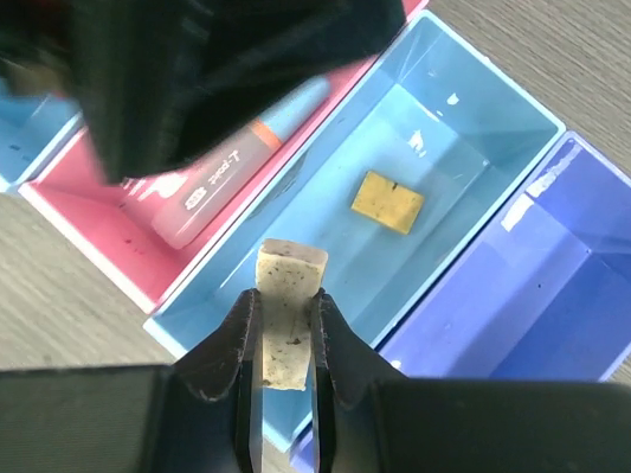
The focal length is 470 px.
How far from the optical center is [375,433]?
36 millimetres

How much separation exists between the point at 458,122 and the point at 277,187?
0.362ft

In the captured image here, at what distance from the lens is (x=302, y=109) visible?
234 millimetres

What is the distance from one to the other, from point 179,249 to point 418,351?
0.138 meters

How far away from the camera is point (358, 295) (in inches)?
9.81

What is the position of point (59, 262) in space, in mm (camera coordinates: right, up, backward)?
(-143, -15, -253)

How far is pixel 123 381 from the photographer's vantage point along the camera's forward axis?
0.035 m

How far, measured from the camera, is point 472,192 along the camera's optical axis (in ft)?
0.767

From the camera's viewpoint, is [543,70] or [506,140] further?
[543,70]

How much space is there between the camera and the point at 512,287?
24.7cm

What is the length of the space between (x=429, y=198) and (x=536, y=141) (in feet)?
0.215

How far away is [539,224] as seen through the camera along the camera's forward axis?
0.815ft

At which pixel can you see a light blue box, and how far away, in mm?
(457, 172), 250 mm

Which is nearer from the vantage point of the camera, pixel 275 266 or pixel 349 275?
pixel 275 266

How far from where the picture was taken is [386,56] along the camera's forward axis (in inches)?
7.56

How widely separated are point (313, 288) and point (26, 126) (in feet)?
0.683

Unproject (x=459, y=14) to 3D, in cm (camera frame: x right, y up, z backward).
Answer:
(7.9, 12.2, -26.0)

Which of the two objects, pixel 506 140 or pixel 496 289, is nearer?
pixel 506 140
